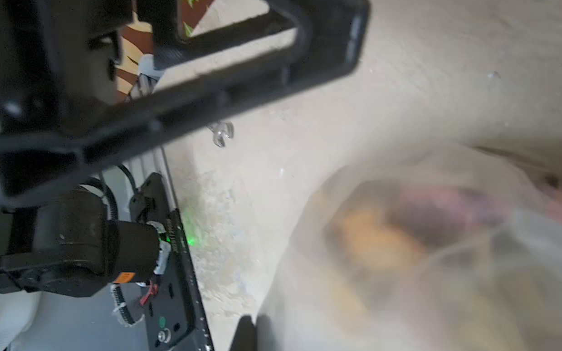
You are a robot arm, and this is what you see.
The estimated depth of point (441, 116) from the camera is 21.6cm.
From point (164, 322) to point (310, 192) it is 20.9cm.
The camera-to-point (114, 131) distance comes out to 6.0cm.
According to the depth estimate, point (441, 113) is 21.6cm from the camera.
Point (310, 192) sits 26.4cm from the camera.
